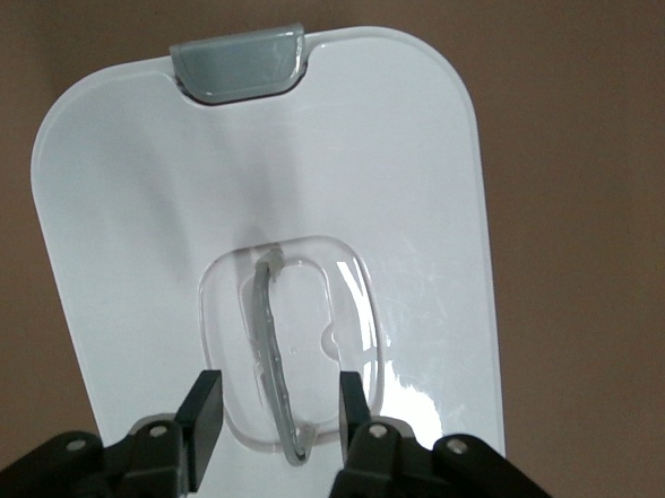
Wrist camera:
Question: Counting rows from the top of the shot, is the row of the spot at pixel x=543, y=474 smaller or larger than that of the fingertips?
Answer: larger

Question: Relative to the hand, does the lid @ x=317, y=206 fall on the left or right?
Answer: right

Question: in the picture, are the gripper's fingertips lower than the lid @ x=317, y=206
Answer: yes

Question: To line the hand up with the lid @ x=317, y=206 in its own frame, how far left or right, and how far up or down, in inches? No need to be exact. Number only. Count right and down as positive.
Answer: 1, -3

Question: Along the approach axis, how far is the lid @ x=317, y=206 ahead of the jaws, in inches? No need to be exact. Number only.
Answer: 3

